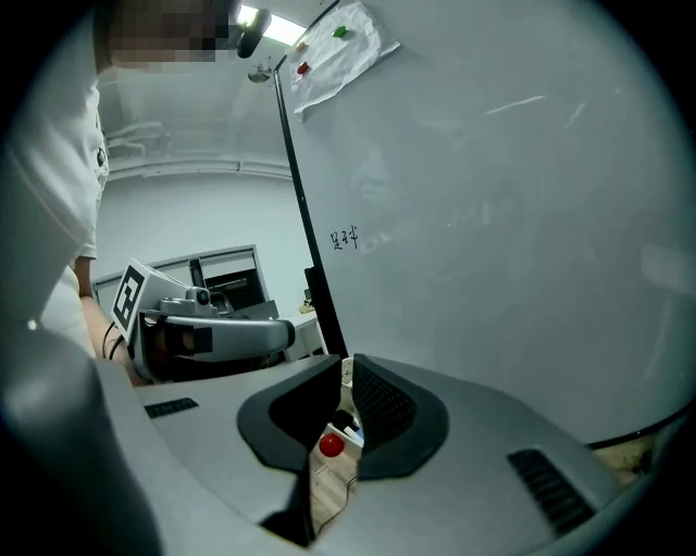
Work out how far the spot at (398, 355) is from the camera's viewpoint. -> It's roughly 19.9 centimeters from the lens.
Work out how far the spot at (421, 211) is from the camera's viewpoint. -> It's roughly 14.4 centimeters from the lens.
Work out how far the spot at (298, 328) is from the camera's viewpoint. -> It's roughly 156.5 centimeters from the lens.
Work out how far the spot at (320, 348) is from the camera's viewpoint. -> It's roughly 231.2 centimeters from the lens.
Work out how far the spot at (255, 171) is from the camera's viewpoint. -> It's roughly 181.0 centimeters from the lens.
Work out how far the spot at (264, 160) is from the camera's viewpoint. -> It's roughly 176.3 centimeters from the lens.
